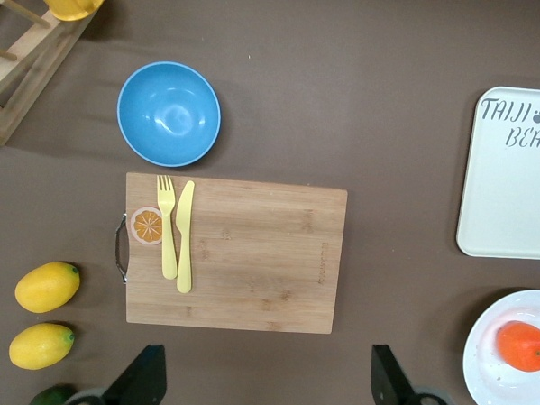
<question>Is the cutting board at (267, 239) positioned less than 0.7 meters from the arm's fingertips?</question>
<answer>Yes</answer>
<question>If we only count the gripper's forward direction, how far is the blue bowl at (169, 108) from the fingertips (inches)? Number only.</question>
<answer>13.8</answer>
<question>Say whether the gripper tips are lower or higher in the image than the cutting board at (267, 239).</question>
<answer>Lower</answer>
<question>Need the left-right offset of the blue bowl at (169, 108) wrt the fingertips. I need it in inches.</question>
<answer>left 6.5</answer>
